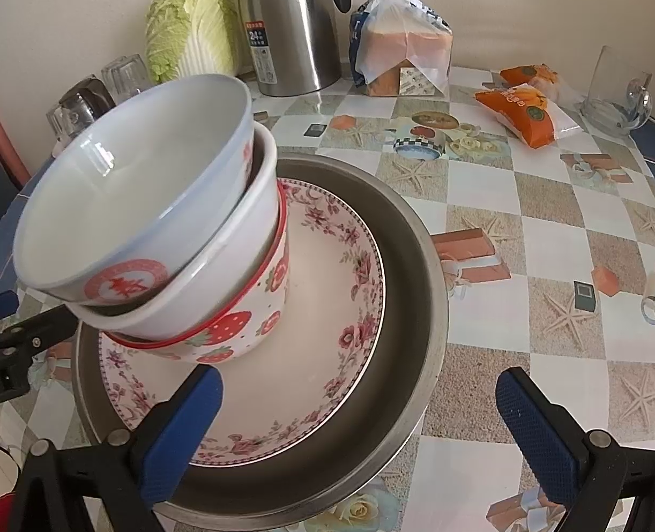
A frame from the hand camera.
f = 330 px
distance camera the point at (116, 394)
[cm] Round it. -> Somewhere near 15 centimetres.
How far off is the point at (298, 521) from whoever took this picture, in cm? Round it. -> Somewhere near 10 centimetres.
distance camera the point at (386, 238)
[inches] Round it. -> Depth: 7 inches.
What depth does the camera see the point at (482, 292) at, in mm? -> The camera is 213 millimetres from the point at (482, 292).
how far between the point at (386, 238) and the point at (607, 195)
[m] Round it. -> Around 0.27 metres, point to point.
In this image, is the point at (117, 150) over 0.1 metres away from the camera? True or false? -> True
